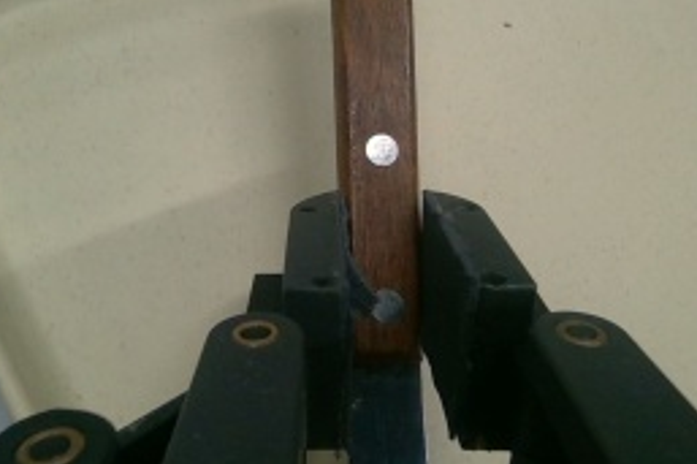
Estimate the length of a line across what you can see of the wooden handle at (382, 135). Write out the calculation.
Actual span ≈ 1.3 cm
Endpoints: (336, 137), (415, 134)
Span in the image = sqrt((415 - 336)^2 + (137 - 134)^2) = 79 px
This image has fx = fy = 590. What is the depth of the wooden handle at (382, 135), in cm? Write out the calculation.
Depth = focal length * actual span / span in the image = 590 * 1.3 / 79 = 9.7 cm
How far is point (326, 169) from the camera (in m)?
0.133
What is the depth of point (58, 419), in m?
0.062
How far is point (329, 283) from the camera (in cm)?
7.7
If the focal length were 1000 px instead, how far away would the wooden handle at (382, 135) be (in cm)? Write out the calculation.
Depth = focal length * actual span / span in the image = 1000 * 1.3 / 79 = 16.5 cm
